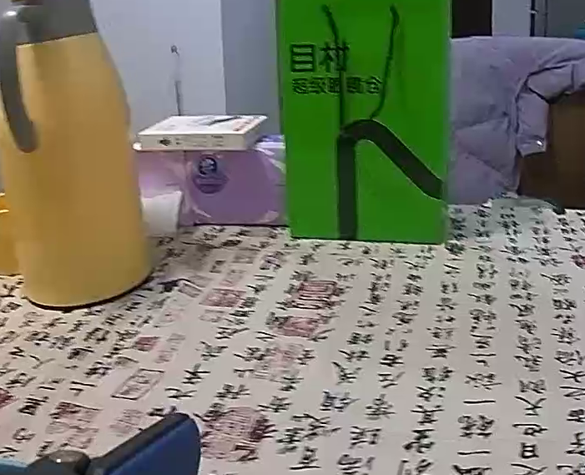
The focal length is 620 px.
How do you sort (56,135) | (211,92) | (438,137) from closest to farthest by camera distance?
(56,135)
(438,137)
(211,92)

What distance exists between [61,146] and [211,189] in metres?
0.244

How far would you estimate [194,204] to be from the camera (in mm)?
764

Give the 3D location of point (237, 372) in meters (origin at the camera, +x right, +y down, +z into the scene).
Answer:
(-0.043, 0.102, 0.466)

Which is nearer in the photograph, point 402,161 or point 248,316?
point 248,316

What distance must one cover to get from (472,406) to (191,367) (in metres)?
0.215

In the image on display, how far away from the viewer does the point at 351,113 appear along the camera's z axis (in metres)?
0.649

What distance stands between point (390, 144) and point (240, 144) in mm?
174

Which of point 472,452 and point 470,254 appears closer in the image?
point 472,452

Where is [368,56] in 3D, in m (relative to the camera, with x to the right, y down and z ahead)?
(0.074, -0.187, 0.623)

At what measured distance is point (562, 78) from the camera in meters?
1.193

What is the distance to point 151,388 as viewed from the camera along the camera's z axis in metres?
0.453

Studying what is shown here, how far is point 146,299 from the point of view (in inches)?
23.50

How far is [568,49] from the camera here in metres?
1.201

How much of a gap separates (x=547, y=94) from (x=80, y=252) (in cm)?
102.0

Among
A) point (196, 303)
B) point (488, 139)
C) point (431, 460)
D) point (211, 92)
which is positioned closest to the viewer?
point (431, 460)

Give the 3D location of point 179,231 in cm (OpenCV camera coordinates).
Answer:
(-14.0, -0.8, 76.4)

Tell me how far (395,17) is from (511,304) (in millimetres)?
308

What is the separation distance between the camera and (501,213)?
74.4 cm

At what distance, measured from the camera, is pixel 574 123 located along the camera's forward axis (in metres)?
1.199

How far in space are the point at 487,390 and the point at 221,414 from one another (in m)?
0.186

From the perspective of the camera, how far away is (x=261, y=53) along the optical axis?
340.6 cm

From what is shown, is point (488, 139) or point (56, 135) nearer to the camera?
point (56, 135)
